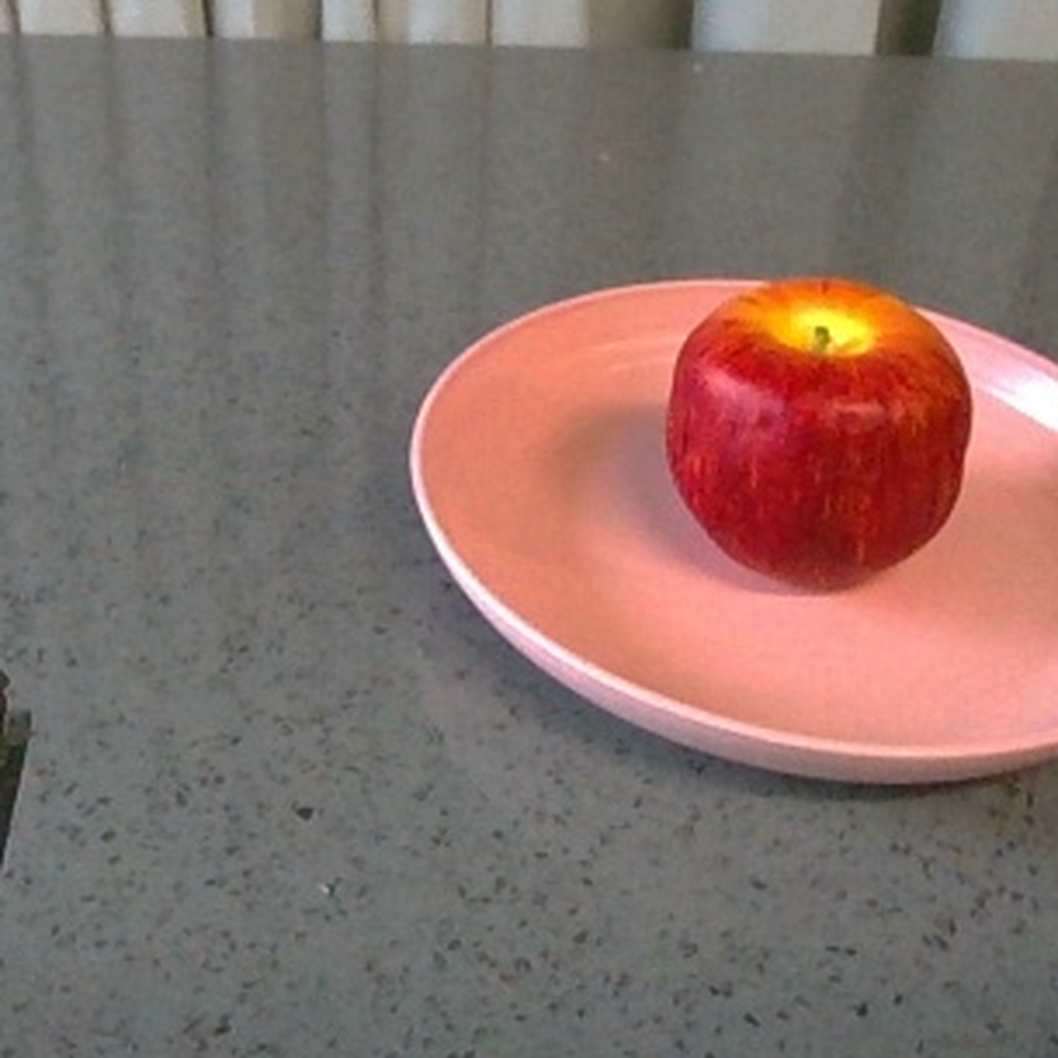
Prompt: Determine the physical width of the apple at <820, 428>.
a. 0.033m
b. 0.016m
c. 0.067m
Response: c. 0.067m

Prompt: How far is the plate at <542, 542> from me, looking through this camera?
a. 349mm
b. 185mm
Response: a. 349mm

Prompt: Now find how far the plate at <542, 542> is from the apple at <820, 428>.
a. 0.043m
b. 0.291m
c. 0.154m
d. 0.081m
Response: d. 0.081m

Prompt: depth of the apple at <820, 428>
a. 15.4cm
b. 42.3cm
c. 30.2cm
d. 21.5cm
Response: c. 30.2cm

